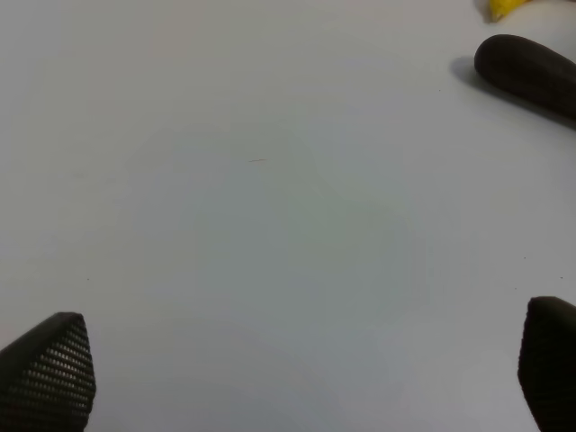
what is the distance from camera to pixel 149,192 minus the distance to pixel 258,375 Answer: The difference in camera distance, pixel 149,192 minus pixel 258,375, is 7.8 cm.
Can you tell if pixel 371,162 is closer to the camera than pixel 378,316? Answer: no
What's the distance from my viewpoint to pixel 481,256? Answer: The camera sees pixel 481,256 at a depth of 41.2 cm.
